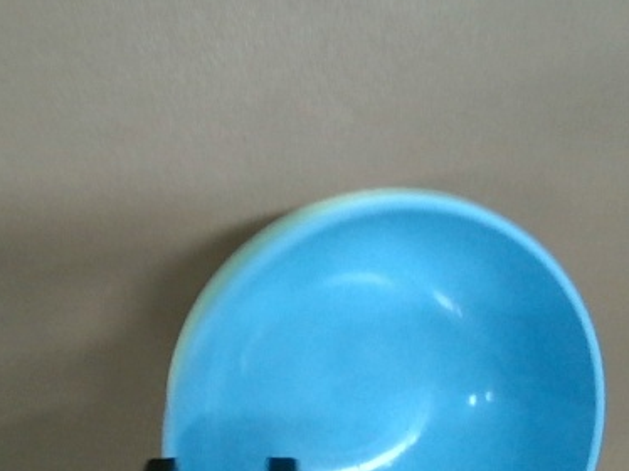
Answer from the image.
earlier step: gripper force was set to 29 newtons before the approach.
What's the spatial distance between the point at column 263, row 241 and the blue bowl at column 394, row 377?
8 cm
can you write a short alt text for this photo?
a shiny blue bowl on a plain brownish-grey surface, seen from above and partly cut off at the bottom.
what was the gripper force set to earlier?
29 newtons
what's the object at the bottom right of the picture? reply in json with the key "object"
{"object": "bowl"}
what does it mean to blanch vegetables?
boil them briefly, then chill in ice water
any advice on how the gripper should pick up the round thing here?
pinch it gently by the rim, with one finger inside and one outside.
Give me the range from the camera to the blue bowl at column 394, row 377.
24 cm
